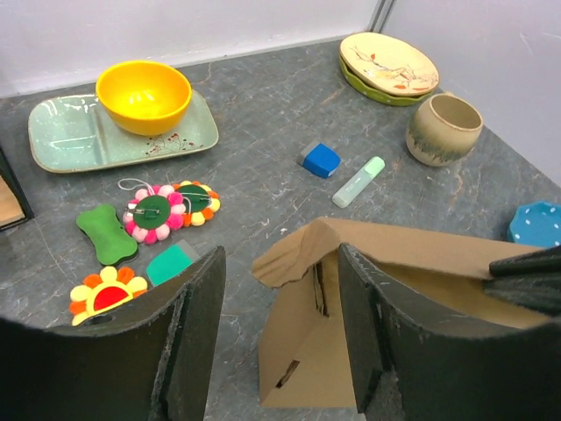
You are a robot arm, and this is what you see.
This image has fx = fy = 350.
Prompt: is the pale green highlighter pen on the gripper's right side
(yes/no)
Response: Yes

Prompt: For the next grasp on the plain brown corrugated cardboard box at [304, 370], shift left or shift right?
Response: right

Prompt: find the forward offset of the pale green highlighter pen from the fingertips along the gripper's axis
In inches, please. Number only.
Response: 9.2

